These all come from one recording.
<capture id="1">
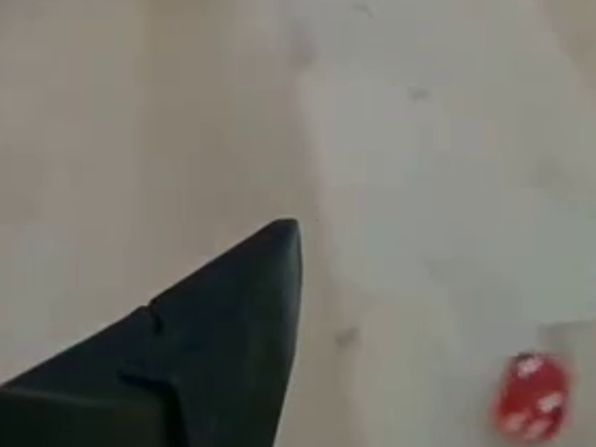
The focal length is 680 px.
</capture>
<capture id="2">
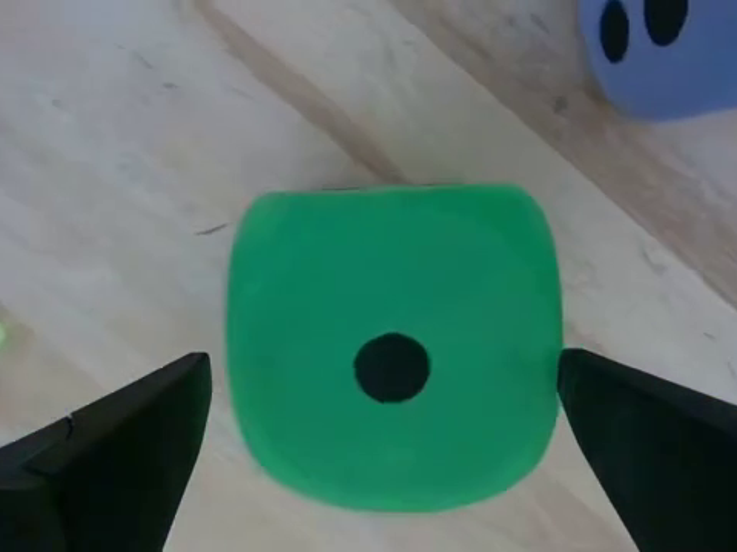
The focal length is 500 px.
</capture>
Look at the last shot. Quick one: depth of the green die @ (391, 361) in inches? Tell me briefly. Seen from the camera, the green die @ (391, 361) lies at a depth of 4.4 inches.
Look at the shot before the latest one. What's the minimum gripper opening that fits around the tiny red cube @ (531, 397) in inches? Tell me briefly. The real-world width of the tiny red cube @ (531, 397) is close to 0.6 inches.
